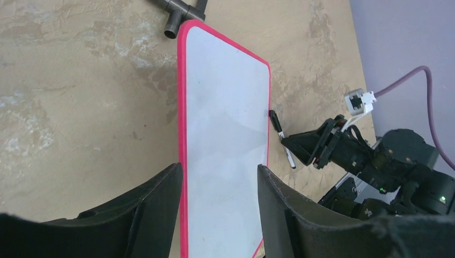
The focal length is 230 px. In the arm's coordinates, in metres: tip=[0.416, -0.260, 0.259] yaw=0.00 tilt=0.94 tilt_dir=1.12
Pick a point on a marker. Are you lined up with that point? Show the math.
Marker: pixel (273, 117)
Spot straight below the gripper: (184, 156)
Gap right in the picture ≈ 0.250 m
Gap up in the picture ≈ 0.043 m
Picture right, in the arm's axes = (cos(yaw), sin(yaw)) = (cos(0.00), sin(0.00)) = (1.000, 0.000)
Picture up, in the arm's axes = (-sin(yaw), cos(yaw)) = (0.000, 1.000)
Move = gap right · picture right + gap up · picture up = 0.250 · (1.000, 0.000) + 0.043 · (0.000, 1.000) = (0.250, 0.043) m
Target = tip + move = (0.416, -0.260) + (0.250, 0.043) = (0.666, -0.217) m
Distance to move = √(0.250² + 0.043²) = 0.254 m
Lined up (within 0.02 m)? 0.254 ≥ 0.02, so no
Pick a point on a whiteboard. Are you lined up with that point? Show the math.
Whiteboard: pixel (223, 72)
Spot straight below the gripper: (184, 156)
Gap right in the picture ≈ 0.061 m
Gap up in the picture ≈ 0.088 m
Picture right, in the arm's axes = (cos(yaw), sin(yaw)) = (cos(0.00), sin(0.00)) = (1.000, 0.000)
Picture up, in the arm's axes = (-sin(yaw), cos(yaw)) = (0.000, 1.000)
Move = gap right · picture right + gap up · picture up = 0.061 · (1.000, 0.000) + 0.088 · (0.000, 1.000) = (0.061, 0.088) m
Target = tip + move = (0.416, -0.260) + (0.061, 0.088) = (0.477, -0.172) m
Distance to move = √(0.061² + 0.088²) = 0.107 m
Lined up (within 0.02 m)? 0.107 ≥ 0.02, so no
